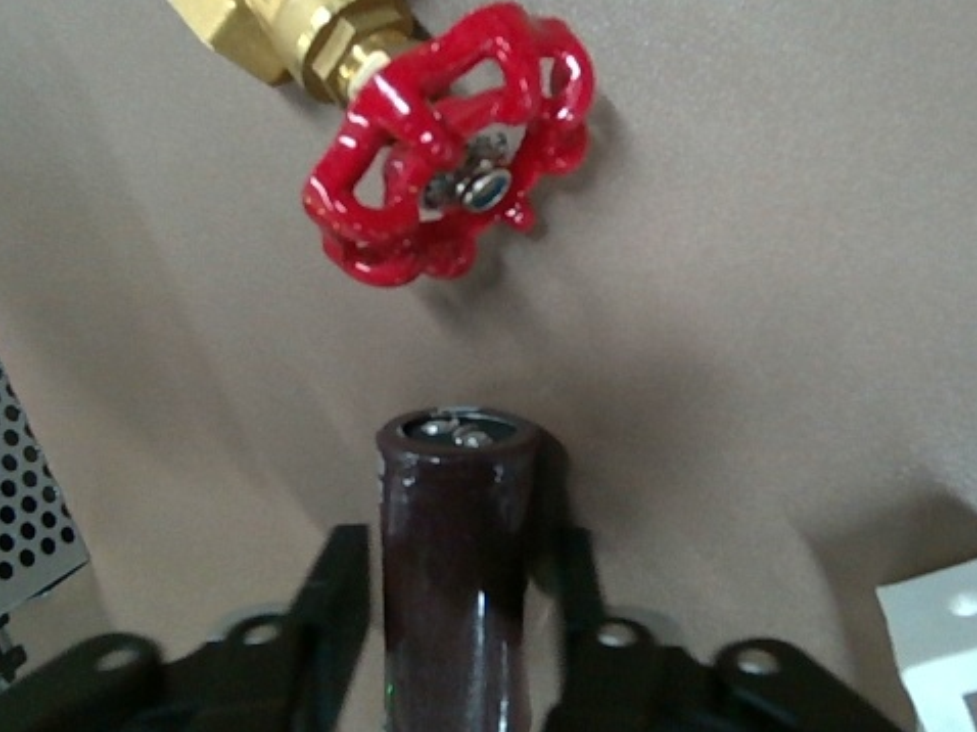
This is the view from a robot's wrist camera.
I need the offset from my fingertips to the electrolytic capacitor along my own left/right, up/down and forward/back axes. Answer: Right by 0.2 cm; up by 1.4 cm; back by 2.8 cm.
Should the end effector go left or right so it's aligned with the white bracket? Answer: Right.
wrist cam: the brass valve above or below the jaws' center line, how far Answer: Up by 8.5 cm.
